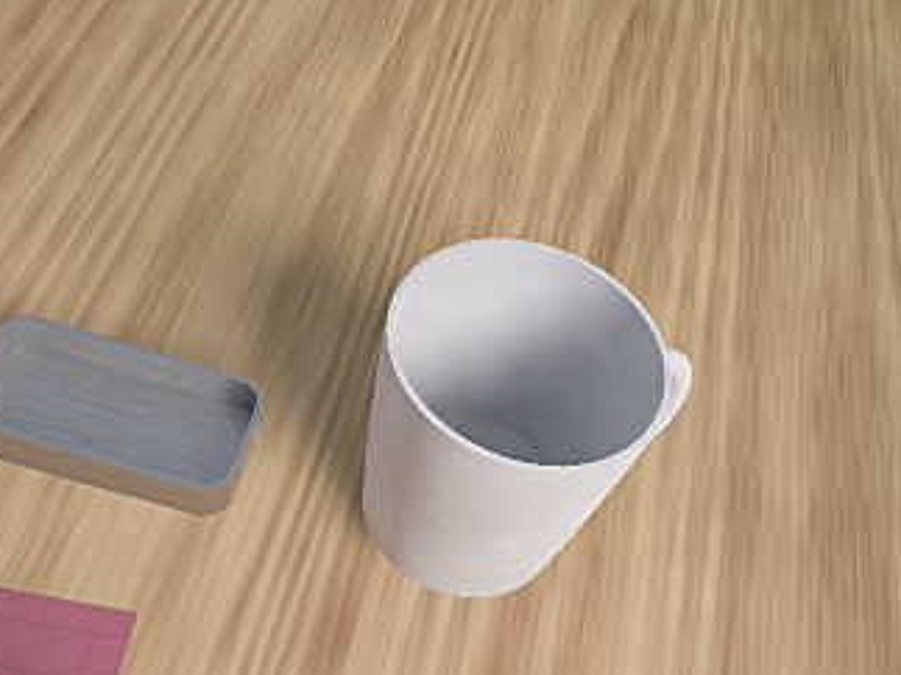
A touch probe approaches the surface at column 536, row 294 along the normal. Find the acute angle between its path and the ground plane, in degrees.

4°

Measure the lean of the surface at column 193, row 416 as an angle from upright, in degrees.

90°

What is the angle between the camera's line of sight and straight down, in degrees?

41°

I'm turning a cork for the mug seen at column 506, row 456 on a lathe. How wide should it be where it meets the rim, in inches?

3.7 inches

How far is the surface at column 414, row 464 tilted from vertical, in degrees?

4°

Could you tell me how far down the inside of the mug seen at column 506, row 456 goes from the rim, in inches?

3.7 inches

